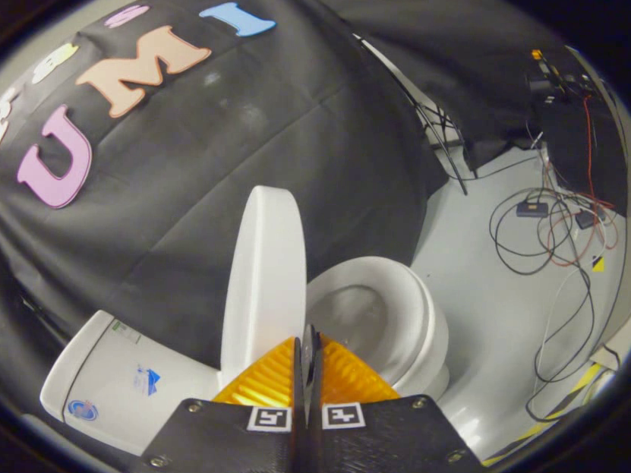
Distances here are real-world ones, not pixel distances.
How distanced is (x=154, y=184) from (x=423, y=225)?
3.276ft

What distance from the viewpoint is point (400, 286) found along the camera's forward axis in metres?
0.331

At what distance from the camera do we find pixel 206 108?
22.45 inches

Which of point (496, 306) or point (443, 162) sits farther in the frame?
point (443, 162)

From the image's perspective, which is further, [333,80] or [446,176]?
[446,176]

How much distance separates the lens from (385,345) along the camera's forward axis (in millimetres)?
285

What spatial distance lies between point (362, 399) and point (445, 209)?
106.3 centimetres

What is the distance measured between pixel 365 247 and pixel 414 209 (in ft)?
0.871

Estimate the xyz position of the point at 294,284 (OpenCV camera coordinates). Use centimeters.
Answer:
(-1.2, 3.2, 14.3)

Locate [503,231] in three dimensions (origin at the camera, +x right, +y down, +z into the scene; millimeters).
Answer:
(648, -28, 679)

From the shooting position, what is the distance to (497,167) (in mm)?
885

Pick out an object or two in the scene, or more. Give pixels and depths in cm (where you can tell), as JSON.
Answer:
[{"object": "tank", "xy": [118, 376], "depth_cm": 24.2}, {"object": "yellow-and-black tape strip", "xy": [563, 402]}]

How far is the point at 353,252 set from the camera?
31.89 inches

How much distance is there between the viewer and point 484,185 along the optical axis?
2.907 feet

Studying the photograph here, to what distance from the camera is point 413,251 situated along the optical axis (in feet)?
2.987

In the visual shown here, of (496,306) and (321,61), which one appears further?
(321,61)

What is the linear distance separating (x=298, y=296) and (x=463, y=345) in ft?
2.073

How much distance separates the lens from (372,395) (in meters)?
0.077
